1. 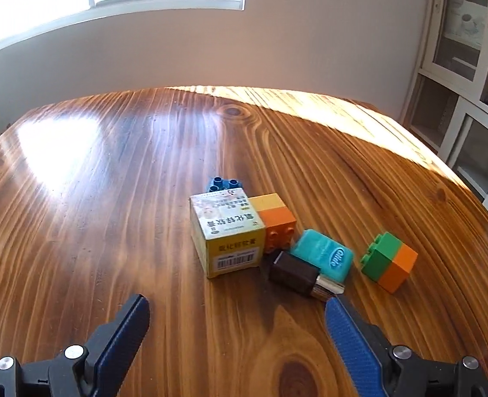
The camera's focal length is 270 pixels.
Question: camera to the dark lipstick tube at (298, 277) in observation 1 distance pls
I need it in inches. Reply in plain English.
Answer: It's about 7in away.

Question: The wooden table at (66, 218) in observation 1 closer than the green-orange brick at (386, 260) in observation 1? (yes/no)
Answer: No.

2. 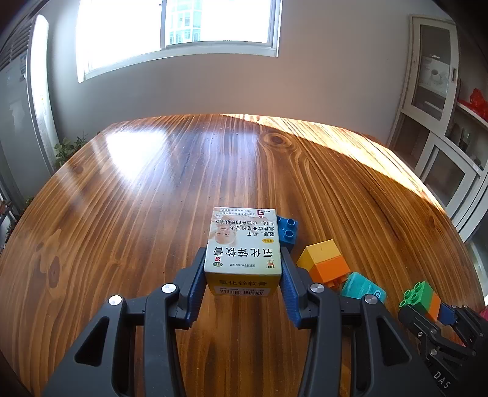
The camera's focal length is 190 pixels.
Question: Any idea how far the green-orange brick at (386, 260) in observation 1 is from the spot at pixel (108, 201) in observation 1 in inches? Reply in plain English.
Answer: Estimated: 11in.

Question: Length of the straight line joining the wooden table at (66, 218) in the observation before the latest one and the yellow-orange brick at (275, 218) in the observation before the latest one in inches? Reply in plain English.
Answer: Straight line: 8in.

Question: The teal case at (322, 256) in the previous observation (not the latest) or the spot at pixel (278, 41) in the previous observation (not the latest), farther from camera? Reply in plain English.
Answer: The spot at pixel (278, 41) in the previous observation (not the latest) sits farther back.

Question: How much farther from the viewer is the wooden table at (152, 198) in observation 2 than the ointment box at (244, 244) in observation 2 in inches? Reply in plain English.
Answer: It's 5in farther away.

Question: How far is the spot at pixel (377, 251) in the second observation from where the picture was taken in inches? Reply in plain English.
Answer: Depth: 7in.

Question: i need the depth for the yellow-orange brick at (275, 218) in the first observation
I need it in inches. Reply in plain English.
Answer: Roughly 8in.

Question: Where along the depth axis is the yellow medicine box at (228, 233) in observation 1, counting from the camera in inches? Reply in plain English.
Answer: Estimated at 7in.

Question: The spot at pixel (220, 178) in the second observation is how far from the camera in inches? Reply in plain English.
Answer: Looks like 11in.

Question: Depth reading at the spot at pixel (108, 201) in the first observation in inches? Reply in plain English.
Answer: I'd estimate 10in.

